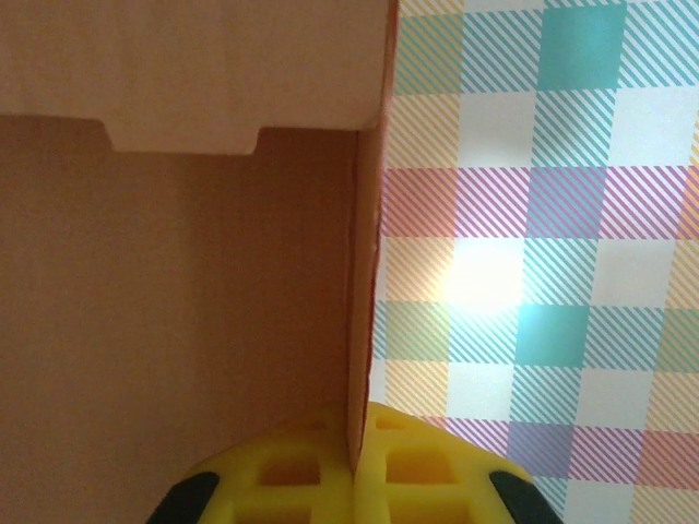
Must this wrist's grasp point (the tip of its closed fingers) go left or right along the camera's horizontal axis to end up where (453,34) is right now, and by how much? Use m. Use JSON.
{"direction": "right", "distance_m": 0.127}

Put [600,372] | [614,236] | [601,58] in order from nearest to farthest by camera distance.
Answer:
[601,58]
[614,236]
[600,372]

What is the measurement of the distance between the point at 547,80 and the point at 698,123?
17.8 cm

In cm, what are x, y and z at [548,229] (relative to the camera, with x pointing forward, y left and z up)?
(53.8, -25.8, 4.2)

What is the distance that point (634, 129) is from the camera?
50.1 centimetres

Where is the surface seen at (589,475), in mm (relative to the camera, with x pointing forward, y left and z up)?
(608, -350, -303)

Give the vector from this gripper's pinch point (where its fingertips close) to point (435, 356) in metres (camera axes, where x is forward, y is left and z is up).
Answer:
(0.502, -0.124, -0.094)

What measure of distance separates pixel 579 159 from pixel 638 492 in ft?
1.570

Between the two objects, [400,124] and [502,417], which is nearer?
[400,124]

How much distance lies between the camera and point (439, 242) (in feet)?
1.831

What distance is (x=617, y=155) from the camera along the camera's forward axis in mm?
509

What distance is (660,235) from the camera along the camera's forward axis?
0.523m

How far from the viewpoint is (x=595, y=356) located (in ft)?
1.861

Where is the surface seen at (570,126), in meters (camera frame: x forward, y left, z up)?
(0.508, -0.270, 0.164)

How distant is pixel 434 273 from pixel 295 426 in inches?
19.91

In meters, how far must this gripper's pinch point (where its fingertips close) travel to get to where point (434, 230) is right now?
0.483

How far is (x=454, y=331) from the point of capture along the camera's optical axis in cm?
58.4

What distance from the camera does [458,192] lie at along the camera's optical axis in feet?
1.775

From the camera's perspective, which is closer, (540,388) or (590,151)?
(590,151)

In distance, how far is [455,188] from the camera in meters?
0.540

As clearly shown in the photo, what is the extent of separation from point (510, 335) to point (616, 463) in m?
0.245

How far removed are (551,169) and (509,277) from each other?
143 mm

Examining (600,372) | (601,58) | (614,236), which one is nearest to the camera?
(601,58)

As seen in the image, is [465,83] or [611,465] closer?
[465,83]

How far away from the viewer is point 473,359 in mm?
590

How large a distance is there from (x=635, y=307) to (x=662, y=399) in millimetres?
137

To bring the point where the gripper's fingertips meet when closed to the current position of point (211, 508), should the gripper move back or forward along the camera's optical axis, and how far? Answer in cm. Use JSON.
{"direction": "back", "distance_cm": 3.7}
